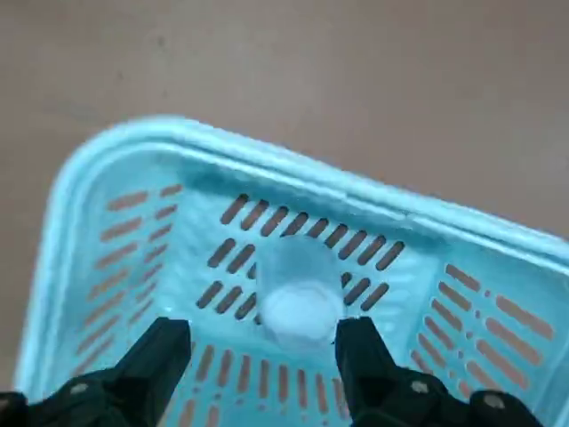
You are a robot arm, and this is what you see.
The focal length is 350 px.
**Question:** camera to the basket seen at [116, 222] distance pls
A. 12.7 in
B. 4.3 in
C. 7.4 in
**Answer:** C

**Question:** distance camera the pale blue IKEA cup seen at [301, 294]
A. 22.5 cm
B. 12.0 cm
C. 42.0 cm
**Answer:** A

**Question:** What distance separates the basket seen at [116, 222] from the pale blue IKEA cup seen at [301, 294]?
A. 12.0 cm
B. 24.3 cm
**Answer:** A

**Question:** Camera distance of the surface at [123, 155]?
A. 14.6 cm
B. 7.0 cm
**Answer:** A

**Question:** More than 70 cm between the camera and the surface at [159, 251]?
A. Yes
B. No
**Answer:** B

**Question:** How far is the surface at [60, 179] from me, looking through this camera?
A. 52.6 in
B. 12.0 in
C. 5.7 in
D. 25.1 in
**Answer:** C

